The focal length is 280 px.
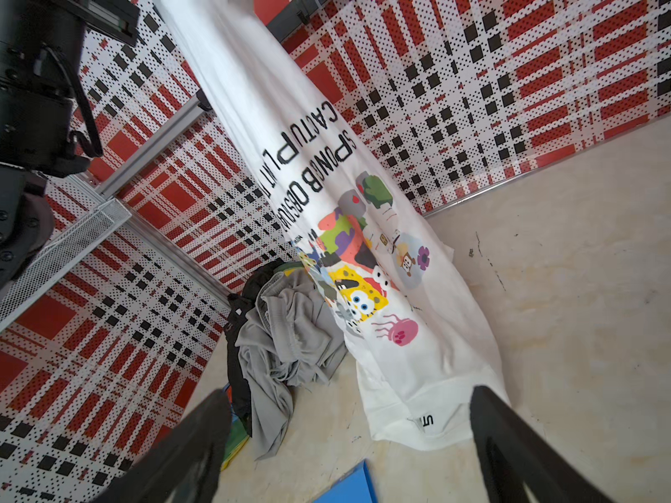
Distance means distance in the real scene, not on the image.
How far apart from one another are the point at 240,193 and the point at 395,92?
44.4 centimetres

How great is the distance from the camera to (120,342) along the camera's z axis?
0.74 m

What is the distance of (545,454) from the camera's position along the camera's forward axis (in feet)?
0.21

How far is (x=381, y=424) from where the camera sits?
0.40 m

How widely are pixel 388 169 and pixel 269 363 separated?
18.34 inches

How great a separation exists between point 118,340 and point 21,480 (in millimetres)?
258

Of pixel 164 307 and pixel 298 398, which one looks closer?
pixel 298 398

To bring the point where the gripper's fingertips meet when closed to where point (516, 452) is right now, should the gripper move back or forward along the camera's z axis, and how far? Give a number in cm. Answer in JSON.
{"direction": "back", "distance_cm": 2.7}

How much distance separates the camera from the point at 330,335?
51.6 cm

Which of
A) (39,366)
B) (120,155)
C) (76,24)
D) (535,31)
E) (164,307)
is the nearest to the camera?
(76,24)

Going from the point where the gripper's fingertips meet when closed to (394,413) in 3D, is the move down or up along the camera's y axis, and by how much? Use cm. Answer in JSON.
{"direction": "down", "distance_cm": 16.1}

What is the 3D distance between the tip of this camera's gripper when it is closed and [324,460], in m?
0.41

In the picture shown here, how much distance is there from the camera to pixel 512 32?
1.469ft

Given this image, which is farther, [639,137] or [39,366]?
[39,366]

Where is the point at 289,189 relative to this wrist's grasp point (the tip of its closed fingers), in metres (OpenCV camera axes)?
(-0.047, -0.103, 0.168)

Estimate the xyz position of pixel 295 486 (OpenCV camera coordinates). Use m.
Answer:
(-0.058, 0.325, 0.426)

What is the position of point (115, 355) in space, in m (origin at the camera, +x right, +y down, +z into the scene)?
(-0.530, 0.235, 0.722)

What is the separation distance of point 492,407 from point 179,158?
30.97 inches

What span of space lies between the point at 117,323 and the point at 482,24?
3.264ft

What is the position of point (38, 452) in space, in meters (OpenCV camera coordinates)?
(-0.563, 0.357, 0.579)

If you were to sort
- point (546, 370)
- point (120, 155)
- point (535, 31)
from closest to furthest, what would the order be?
1. point (546, 370)
2. point (535, 31)
3. point (120, 155)

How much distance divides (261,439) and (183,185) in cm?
59.0

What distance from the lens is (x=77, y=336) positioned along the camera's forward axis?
676mm

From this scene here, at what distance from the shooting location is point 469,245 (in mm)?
518

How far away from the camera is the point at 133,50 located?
0.56 m

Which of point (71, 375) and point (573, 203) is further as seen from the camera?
point (71, 375)

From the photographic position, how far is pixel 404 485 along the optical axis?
1.118 ft
